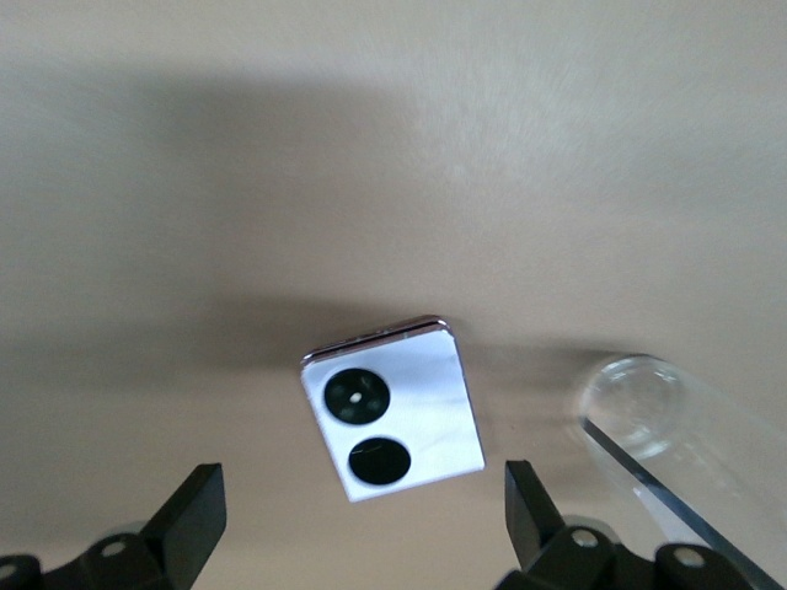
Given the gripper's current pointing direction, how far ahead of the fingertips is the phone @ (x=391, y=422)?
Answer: 6.8 centimetres.
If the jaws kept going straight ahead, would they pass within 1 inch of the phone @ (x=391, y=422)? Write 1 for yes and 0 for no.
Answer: 1
